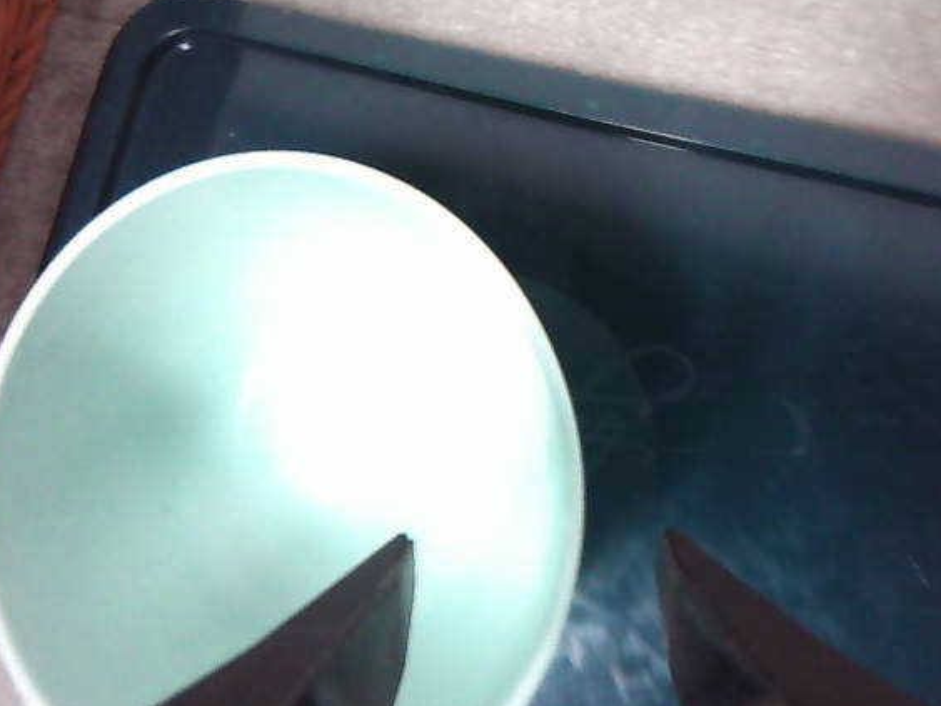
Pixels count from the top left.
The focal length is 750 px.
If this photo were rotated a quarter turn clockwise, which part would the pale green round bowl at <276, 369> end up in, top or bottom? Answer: Top.
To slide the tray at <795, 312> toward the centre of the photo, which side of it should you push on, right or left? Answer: Right.
